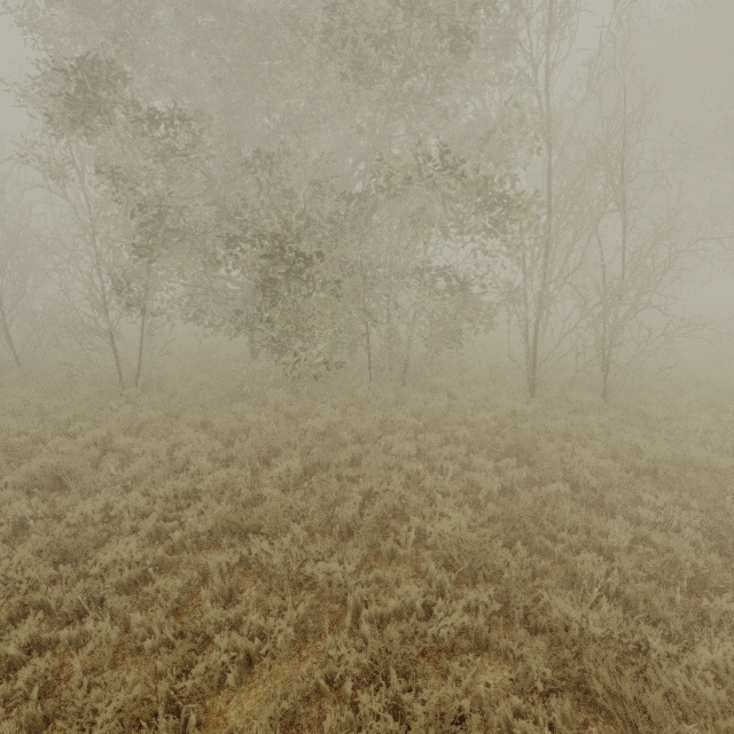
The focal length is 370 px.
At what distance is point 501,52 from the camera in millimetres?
8875

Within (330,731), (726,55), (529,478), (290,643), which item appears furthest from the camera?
(726,55)

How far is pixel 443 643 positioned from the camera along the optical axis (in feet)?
13.3

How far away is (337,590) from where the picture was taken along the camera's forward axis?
4.63 meters

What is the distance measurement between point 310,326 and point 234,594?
18.6 ft

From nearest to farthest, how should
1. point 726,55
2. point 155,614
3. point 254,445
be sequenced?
point 155,614 → point 254,445 → point 726,55

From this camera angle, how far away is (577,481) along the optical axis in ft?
22.5

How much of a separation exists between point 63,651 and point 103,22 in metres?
11.6

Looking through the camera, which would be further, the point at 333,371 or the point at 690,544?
the point at 333,371

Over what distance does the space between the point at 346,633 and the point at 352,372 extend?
8683 millimetres

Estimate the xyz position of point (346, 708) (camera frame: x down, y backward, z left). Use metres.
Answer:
(2.99, -3.21, 0.18)

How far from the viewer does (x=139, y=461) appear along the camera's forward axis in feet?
22.9

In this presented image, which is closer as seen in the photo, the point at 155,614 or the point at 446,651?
the point at 446,651

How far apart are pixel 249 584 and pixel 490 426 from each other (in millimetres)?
6058

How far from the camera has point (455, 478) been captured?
729 centimetres

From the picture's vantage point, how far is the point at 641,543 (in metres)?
5.51

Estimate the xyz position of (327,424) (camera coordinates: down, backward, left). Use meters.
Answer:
(1.39, -8.80, 0.95)

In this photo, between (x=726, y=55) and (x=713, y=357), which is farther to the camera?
(x=726, y=55)

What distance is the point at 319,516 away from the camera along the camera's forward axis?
19.3 ft

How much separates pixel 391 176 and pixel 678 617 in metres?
8.84

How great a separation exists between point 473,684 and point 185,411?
29.3 feet

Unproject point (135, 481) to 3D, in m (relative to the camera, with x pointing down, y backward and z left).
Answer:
(2.28, -7.32, 4.61)

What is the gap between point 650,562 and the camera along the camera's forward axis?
4.71 metres
